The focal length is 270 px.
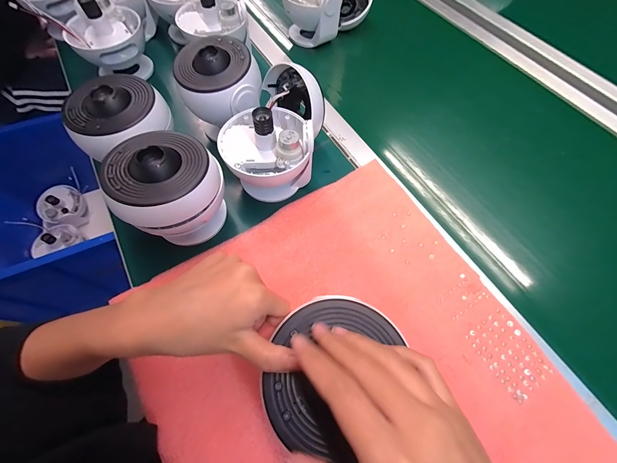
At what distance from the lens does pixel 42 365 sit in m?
0.203

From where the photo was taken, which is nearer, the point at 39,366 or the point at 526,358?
the point at 39,366

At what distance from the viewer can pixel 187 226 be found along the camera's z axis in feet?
0.970

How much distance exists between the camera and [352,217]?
37.1 cm

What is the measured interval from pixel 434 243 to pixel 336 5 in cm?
46.7

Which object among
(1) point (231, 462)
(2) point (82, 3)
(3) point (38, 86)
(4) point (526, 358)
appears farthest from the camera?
(3) point (38, 86)

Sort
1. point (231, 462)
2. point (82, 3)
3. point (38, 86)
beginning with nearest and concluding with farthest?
point (231, 462)
point (82, 3)
point (38, 86)

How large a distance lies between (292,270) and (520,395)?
0.275 meters

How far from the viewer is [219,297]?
0.191m

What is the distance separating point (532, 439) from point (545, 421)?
2.2 cm

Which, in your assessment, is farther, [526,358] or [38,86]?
[38,86]

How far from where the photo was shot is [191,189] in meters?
0.269

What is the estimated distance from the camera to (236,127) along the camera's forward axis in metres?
0.364

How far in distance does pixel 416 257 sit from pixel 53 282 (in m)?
0.683

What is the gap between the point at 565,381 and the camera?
0.943ft

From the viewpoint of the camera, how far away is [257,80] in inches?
14.77

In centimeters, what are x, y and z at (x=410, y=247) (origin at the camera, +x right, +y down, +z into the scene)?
(13.3, 2.1, 35.4)

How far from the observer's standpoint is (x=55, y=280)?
1.777 feet

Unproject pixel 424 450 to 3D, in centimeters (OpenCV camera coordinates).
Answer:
(5.0, 9.4, 11.6)

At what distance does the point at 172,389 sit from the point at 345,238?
25.6 cm

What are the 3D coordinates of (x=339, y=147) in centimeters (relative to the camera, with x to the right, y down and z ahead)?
(5.0, -13.7, 44.1)

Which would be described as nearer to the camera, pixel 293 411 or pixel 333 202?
pixel 293 411

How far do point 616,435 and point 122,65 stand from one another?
0.816 m
